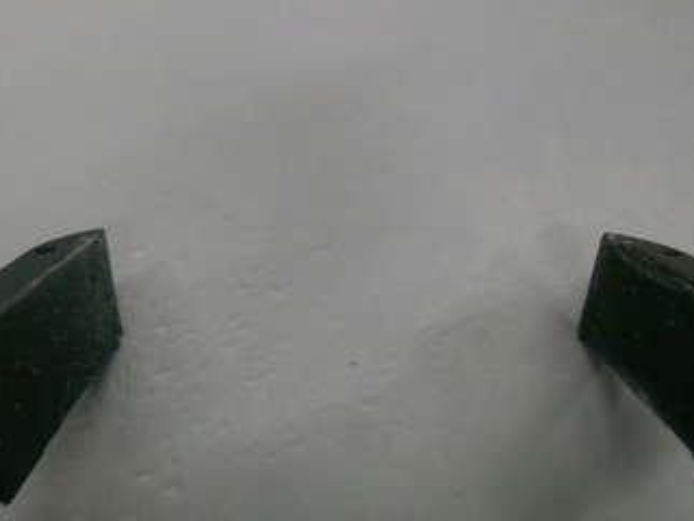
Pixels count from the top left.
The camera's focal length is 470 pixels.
From the lens, the spot at 434,248 is about 14 centimeters away.
Checking the spot at 111,68 against the spot at 580,350, the one with less depth is the spot at 580,350.
The distance from the camera to the spot at 317,441 is 11 centimeters.
Looking through the camera, the spot at 692,246 is about 14 centimeters away.
In this image, the depth of the spot at 35,291 is roughly 7 centimeters.
